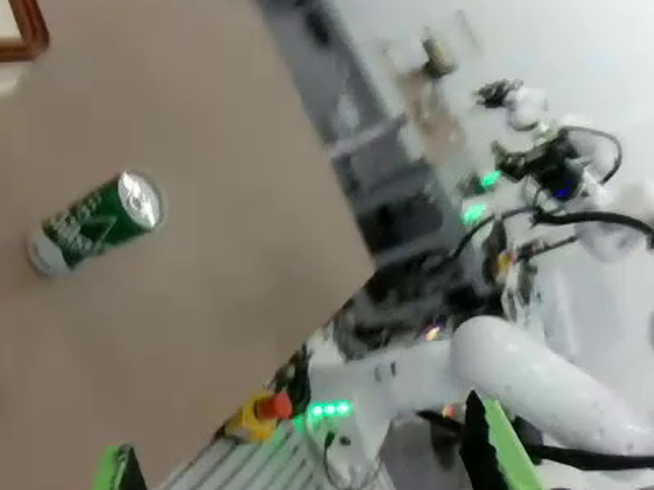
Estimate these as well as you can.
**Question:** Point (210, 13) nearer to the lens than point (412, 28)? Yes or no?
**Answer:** Yes

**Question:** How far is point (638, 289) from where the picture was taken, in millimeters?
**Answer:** About 3541 mm

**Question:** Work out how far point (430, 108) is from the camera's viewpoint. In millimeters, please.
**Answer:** About 2724 mm

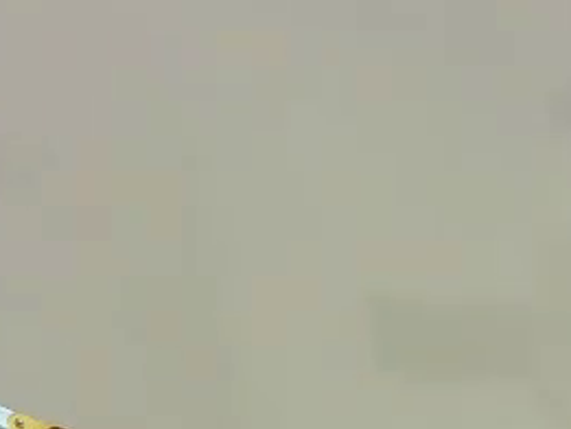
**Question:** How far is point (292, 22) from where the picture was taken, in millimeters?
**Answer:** About 364 mm

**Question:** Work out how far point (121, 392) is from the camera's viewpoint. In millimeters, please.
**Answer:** About 413 mm

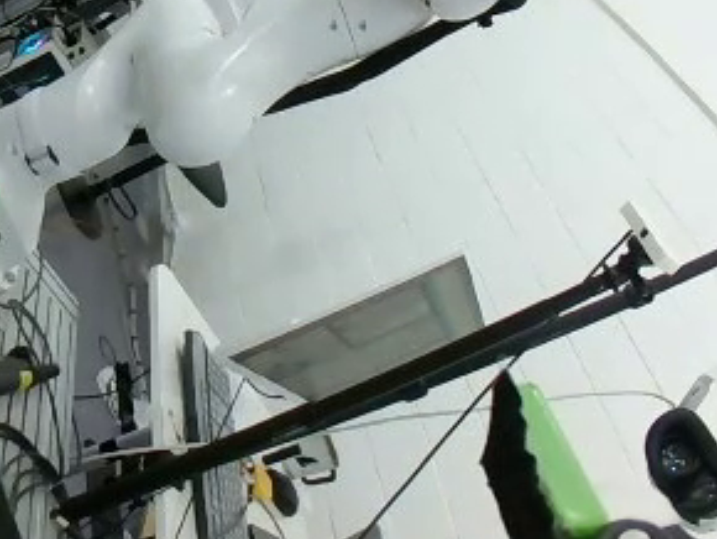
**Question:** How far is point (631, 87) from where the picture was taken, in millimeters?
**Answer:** About 3334 mm

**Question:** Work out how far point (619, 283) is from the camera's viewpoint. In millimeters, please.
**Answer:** About 747 mm

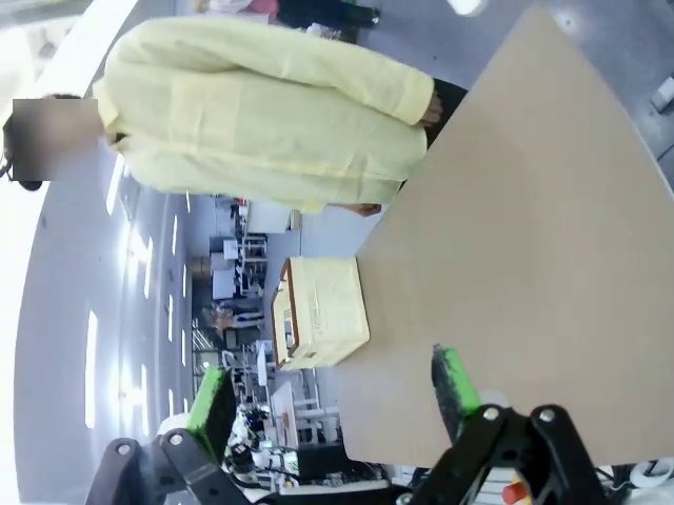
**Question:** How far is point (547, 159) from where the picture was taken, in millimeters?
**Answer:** About 433 mm

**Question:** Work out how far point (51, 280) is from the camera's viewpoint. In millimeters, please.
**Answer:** About 2611 mm

